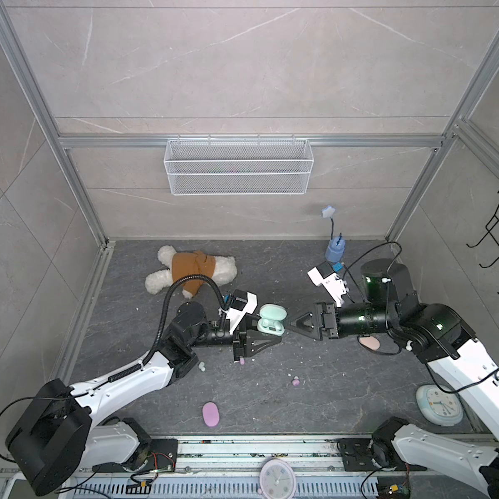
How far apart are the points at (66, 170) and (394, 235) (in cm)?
124.9
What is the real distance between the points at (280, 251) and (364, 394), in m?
0.574
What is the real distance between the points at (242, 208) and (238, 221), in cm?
6.0
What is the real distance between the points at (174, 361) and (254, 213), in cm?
72.4
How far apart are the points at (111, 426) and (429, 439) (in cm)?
62.5
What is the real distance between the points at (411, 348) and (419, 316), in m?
0.051
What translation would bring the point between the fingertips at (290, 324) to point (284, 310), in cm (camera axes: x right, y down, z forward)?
-0.8, -2.4, 3.5
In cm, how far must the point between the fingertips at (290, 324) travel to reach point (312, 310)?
9.2
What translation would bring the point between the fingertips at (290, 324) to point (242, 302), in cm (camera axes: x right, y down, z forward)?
-9.9, -4.7, -2.8
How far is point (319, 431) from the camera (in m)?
0.790
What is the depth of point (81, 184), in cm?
104.9
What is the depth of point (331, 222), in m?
1.050
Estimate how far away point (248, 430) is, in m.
0.792
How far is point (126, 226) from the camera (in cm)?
122.8
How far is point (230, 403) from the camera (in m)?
0.832
